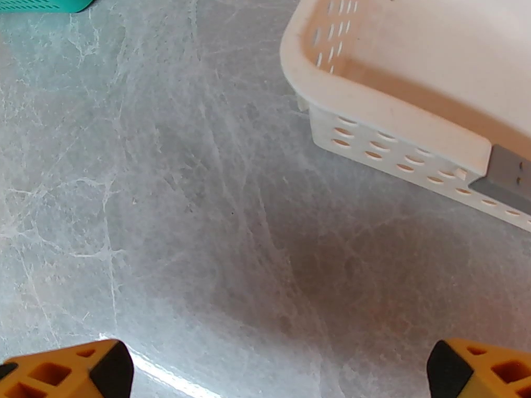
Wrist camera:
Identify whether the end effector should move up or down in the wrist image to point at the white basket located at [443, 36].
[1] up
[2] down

1

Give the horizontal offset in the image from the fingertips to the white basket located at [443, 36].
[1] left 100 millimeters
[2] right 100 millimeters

2

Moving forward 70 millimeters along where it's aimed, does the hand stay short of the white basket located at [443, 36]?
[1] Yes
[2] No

1

